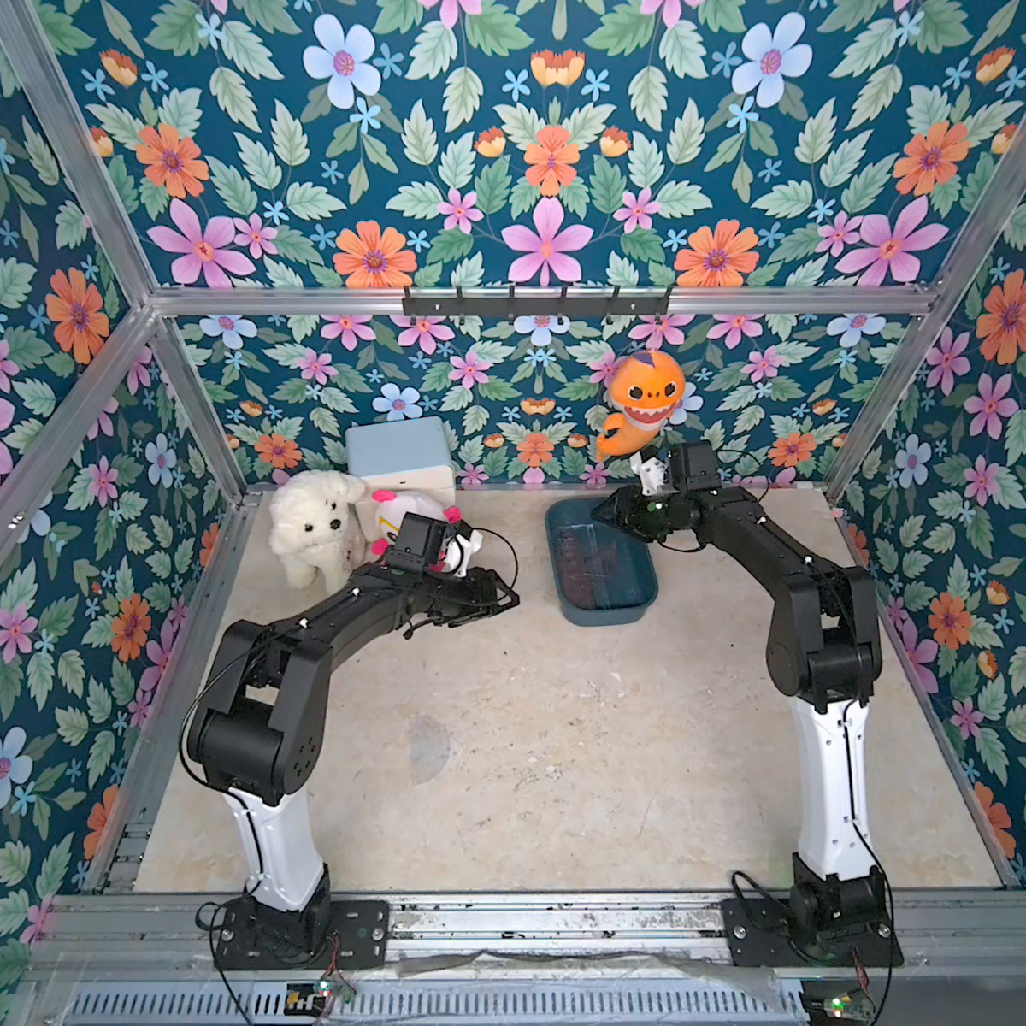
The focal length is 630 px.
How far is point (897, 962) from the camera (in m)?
0.730
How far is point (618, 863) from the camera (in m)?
0.810
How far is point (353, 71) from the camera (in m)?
0.736
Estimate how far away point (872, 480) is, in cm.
115.0
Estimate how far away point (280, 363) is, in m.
1.058
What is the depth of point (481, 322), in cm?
100.2
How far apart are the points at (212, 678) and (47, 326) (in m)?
0.562
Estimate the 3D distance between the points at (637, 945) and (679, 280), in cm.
90.9
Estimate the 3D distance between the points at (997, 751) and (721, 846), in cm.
42.1
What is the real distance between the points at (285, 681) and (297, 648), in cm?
2.8
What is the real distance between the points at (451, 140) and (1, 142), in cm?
51.1
